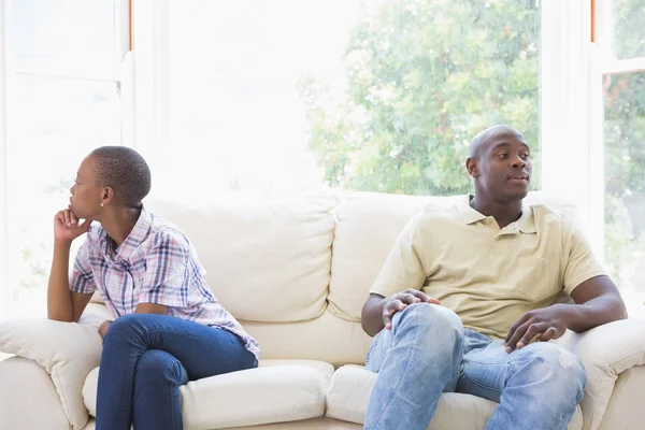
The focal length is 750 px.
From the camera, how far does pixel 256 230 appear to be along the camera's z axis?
2451mm

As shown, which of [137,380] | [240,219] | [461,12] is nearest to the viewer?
[137,380]

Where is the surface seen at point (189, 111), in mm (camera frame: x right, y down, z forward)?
(-563, -440, 3188)

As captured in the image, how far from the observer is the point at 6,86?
8.74 ft

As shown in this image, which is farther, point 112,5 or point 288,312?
point 112,5

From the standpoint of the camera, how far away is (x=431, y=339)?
5.40 feet

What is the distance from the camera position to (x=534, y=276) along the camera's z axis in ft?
6.81

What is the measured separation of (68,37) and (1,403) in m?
1.58

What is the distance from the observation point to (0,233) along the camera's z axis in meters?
2.65

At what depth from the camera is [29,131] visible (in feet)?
9.16

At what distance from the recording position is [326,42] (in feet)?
10.3

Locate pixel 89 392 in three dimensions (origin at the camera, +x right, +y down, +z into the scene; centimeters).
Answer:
(-58, 44, 186)

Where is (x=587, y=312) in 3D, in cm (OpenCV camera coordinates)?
(66, 24, 187)

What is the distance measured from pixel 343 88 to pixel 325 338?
1178 mm

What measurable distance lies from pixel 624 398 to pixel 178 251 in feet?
3.78

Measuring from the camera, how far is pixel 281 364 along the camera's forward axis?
2174 millimetres

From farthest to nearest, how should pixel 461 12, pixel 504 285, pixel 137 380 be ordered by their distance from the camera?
pixel 461 12, pixel 504 285, pixel 137 380

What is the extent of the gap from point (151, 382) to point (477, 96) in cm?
186

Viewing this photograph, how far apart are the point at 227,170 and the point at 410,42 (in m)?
0.92

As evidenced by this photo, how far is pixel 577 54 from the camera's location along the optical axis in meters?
2.89

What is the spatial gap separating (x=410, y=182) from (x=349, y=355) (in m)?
0.97

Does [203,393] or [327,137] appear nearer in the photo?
[203,393]
